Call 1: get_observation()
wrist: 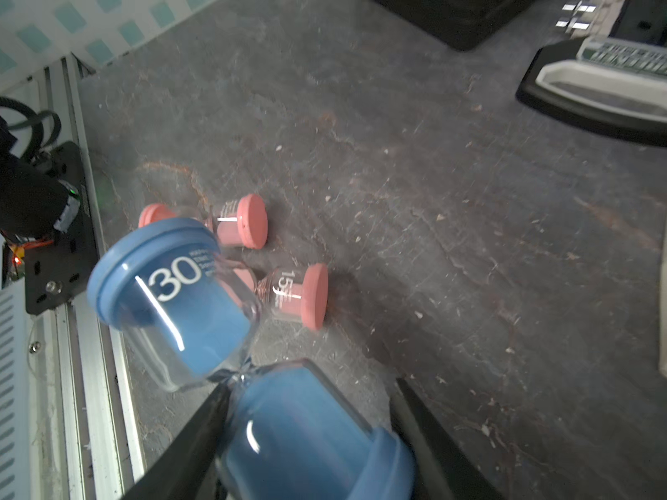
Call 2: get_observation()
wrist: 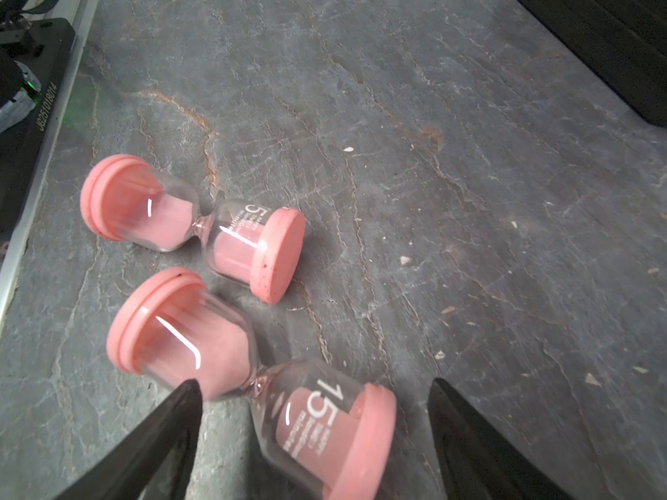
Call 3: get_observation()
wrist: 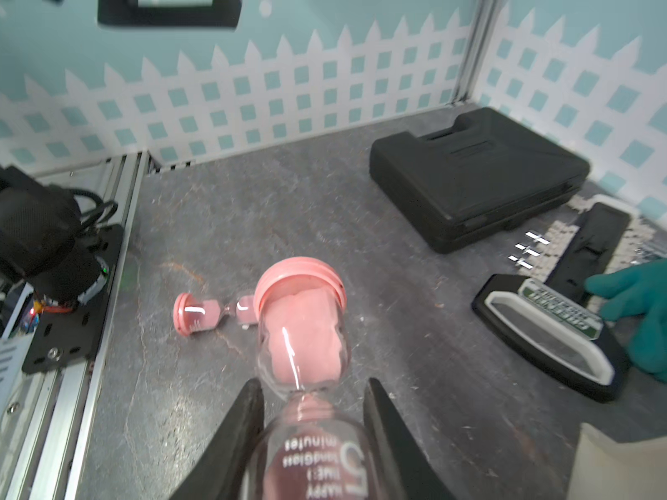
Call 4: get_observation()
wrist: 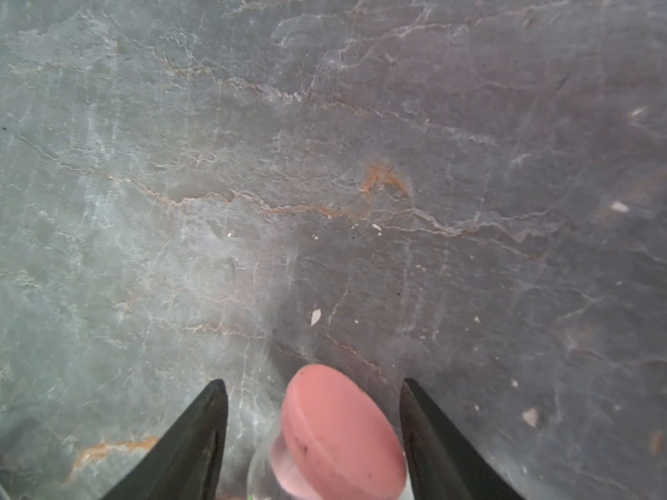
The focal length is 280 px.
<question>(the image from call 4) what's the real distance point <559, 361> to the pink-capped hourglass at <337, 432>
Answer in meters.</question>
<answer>0.077 m</answer>
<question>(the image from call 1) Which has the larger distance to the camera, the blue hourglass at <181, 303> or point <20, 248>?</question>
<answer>point <20, 248></answer>
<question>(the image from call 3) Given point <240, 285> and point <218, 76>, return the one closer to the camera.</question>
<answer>point <240, 285></answer>
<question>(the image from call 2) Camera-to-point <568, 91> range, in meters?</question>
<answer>0.219 m</answer>
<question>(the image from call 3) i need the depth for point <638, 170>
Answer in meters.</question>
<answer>0.449 m</answer>
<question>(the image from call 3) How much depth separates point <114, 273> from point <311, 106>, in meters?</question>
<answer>0.245 m</answer>
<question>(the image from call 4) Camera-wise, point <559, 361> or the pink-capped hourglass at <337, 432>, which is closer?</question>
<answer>the pink-capped hourglass at <337, 432></answer>
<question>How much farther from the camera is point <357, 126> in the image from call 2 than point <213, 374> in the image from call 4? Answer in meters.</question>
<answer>0.068 m</answer>
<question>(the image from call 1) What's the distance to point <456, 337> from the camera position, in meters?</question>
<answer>0.198 m</answer>
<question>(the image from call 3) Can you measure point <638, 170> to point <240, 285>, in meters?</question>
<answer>0.604 m</answer>
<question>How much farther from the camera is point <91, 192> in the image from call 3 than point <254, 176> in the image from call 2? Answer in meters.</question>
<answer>0.173 m</answer>
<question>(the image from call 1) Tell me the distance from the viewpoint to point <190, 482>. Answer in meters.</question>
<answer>0.056 m</answer>
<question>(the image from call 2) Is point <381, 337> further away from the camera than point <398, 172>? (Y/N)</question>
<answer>N</answer>
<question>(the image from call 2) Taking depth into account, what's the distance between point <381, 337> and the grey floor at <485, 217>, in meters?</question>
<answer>0.092 m</answer>
